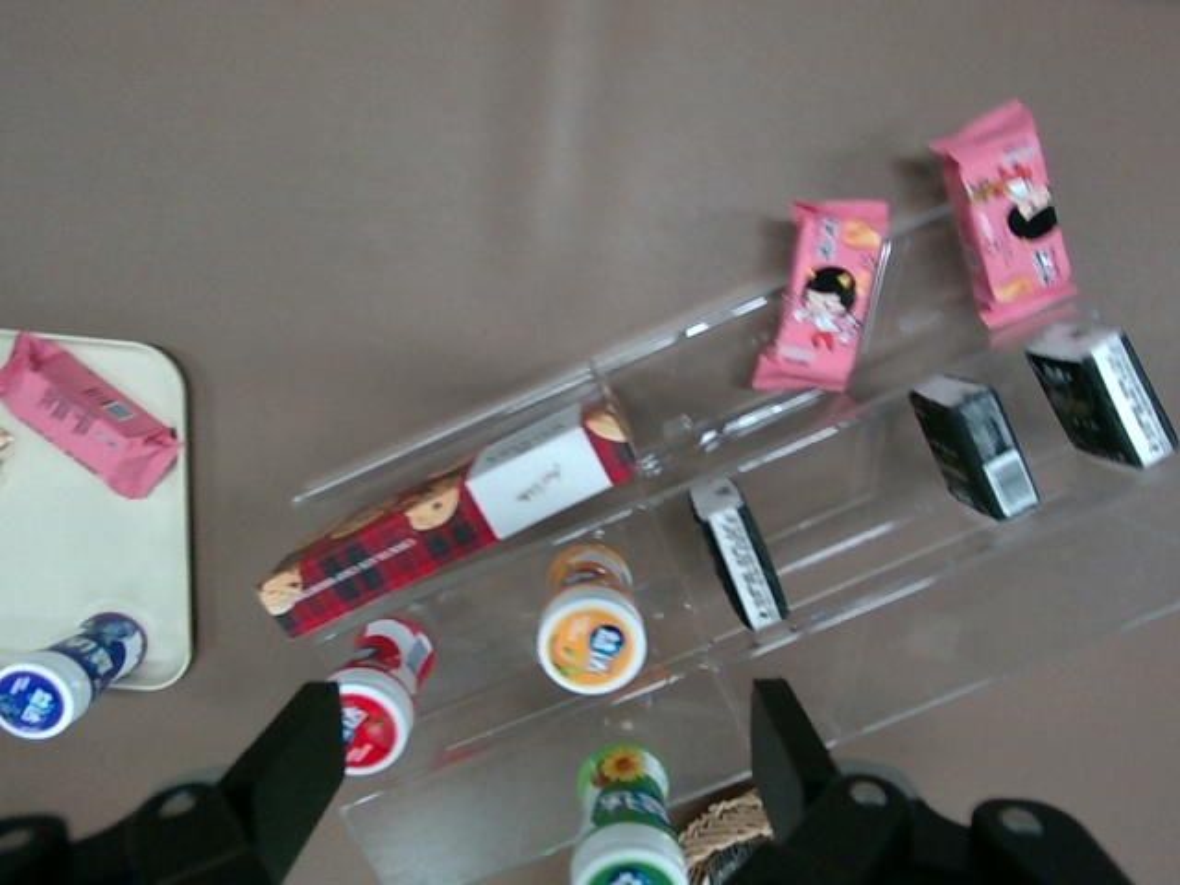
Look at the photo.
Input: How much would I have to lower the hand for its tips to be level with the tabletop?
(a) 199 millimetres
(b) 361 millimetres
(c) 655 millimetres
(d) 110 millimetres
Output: (b)
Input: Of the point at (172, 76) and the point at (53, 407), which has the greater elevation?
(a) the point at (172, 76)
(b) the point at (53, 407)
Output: (b)
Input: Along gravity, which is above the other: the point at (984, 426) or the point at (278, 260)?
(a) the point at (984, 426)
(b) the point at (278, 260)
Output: (a)
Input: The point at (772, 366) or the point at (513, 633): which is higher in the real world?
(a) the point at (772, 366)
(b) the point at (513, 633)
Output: (a)
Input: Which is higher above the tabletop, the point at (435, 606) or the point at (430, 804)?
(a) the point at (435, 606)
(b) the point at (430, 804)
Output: (b)
